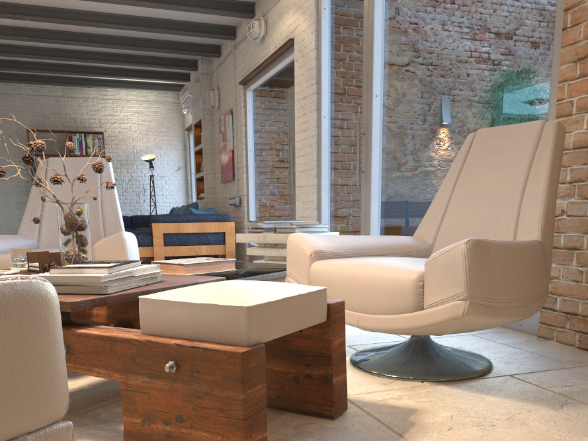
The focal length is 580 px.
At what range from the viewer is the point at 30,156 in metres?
2.18

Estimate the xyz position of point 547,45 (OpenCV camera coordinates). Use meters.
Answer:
(1.23, -0.83, 3.01)

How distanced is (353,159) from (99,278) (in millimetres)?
3598

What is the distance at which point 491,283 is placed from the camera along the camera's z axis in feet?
5.89

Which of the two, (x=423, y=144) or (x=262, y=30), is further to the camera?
(x=262, y=30)

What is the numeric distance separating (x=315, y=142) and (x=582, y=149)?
3.20 meters

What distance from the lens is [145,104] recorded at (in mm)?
12028

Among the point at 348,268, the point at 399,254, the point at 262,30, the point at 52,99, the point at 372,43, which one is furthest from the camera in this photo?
the point at 52,99

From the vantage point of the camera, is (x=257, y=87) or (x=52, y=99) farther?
(x=52, y=99)

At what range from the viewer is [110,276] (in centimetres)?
172

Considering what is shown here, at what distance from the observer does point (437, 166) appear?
3.86m

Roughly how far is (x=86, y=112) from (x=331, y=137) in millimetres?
7626

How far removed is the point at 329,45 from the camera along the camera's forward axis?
554 cm

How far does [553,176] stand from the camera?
2364 millimetres

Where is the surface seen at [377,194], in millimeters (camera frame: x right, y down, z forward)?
(650, -198, 4622)

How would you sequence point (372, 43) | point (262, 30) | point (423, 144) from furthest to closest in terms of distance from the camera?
point (262, 30), point (372, 43), point (423, 144)

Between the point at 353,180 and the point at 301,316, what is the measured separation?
142 inches

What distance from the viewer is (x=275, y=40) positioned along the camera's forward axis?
6.66 m

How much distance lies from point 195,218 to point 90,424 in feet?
19.9

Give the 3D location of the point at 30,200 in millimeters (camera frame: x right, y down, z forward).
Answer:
(-1692, -124, 3812)

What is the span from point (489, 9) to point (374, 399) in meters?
2.47

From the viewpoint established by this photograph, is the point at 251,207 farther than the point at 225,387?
Yes

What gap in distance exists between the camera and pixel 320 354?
5.50 feet
